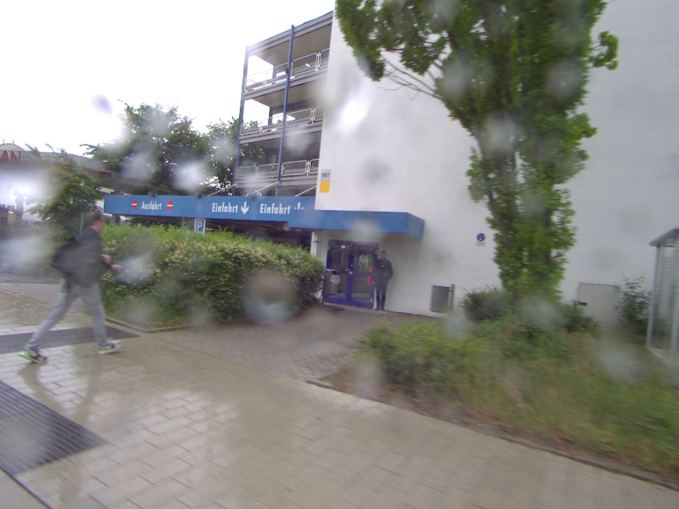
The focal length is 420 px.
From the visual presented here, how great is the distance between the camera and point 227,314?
815cm

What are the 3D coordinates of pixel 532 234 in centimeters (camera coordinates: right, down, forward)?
(280, -27, 615)

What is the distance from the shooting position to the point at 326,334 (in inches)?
316

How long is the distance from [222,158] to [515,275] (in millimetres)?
26918

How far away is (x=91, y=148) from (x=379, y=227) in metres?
20.6

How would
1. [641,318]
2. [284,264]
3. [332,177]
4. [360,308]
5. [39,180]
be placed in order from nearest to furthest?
1. [284,264]
2. [641,318]
3. [360,308]
4. [332,177]
5. [39,180]

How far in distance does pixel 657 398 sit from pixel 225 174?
28899 mm

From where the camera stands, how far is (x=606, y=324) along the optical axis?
10.5 meters

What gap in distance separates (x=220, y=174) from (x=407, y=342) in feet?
105

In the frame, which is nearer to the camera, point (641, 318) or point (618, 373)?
point (618, 373)

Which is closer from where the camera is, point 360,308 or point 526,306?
point 526,306

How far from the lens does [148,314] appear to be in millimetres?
6995

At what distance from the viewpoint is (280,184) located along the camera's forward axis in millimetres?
26416

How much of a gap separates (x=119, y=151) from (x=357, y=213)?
62.7 feet

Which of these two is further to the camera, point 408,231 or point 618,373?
point 408,231

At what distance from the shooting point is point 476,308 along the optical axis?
11.6 metres

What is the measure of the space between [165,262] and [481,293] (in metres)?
8.40

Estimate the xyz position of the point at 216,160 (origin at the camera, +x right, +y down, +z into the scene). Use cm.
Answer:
(-893, -657, 3033)

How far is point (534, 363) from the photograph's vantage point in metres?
5.32

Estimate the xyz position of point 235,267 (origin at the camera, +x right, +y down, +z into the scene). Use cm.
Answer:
(-203, 24, 811)

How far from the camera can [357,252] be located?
17010mm

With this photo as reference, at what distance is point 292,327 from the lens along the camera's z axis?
829cm

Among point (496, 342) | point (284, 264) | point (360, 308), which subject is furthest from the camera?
point (360, 308)
